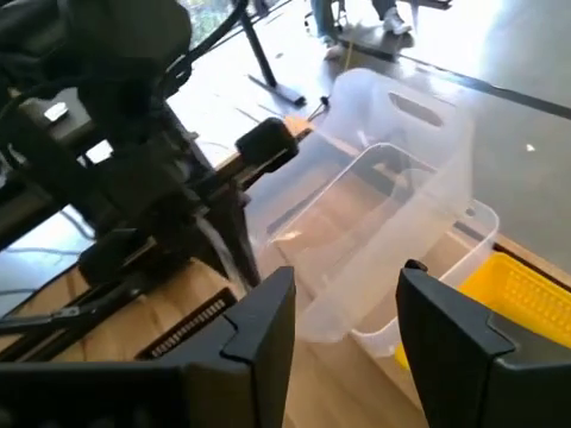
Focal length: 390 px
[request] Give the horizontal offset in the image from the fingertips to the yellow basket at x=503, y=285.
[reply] It's 20.6 centimeters right.
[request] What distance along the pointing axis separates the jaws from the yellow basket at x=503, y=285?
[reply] That'd be 28.2 centimeters.
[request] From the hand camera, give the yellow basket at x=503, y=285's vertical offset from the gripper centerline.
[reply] Roughly 17.0 centimeters down.
